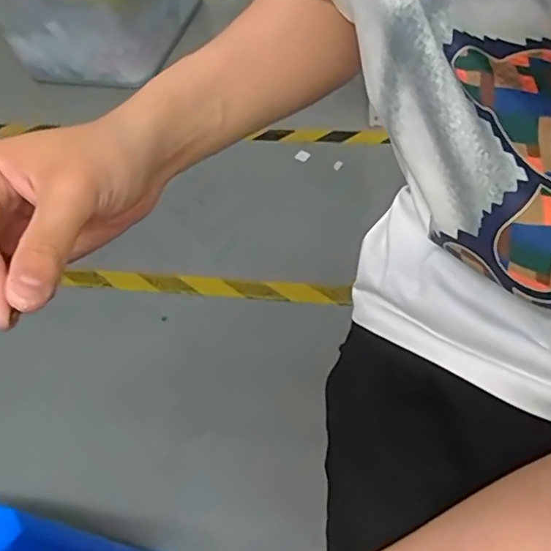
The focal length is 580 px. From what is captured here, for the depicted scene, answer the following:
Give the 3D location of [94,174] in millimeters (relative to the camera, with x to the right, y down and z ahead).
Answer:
(-87, -49, 278)

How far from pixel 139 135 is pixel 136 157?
0.052 feet

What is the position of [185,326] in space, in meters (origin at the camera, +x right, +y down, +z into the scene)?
(-0.181, 0.101, 1.185)

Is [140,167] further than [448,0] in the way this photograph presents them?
Yes

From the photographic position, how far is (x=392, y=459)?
362 millimetres

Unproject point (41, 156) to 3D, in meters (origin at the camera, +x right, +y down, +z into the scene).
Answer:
(-0.113, -0.058, 0.279)

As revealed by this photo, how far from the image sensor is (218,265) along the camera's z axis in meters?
1.282

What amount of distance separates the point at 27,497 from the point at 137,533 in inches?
8.23

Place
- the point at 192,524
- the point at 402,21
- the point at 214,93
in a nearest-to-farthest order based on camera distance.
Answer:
the point at 402,21, the point at 214,93, the point at 192,524

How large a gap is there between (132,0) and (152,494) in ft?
4.230

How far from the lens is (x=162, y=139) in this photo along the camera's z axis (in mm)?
327

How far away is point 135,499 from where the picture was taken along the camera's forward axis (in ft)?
3.435

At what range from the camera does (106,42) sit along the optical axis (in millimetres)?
1570

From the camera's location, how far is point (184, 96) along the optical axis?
343 mm

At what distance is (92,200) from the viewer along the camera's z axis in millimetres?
274

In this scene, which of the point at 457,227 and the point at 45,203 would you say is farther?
the point at 457,227

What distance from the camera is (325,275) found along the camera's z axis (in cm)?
138.4

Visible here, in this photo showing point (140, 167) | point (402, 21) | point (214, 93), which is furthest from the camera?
point (214, 93)

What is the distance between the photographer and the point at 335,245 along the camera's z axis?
138.6 cm

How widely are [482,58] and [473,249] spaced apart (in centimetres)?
9.7

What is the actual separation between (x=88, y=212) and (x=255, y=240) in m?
1.050

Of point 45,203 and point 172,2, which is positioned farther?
point 172,2

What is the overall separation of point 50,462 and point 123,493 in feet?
0.575
